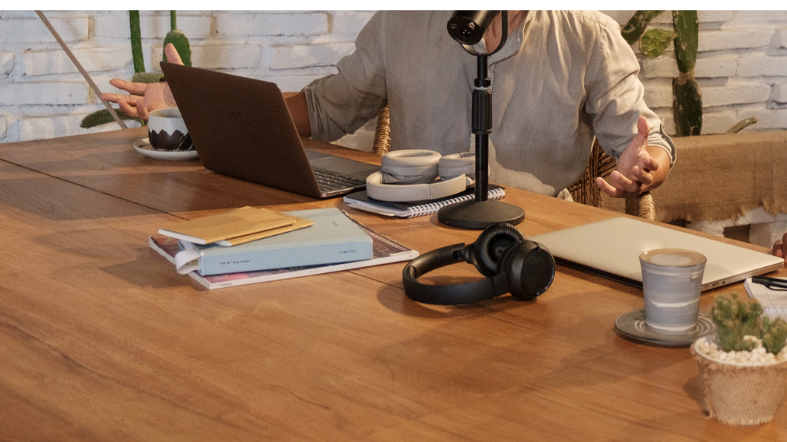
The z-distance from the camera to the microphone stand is 2.2 metres.
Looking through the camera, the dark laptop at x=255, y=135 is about 2.4 metres away.
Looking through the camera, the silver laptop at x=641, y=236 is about 2.1 metres away.
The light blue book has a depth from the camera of 2.0 metres.
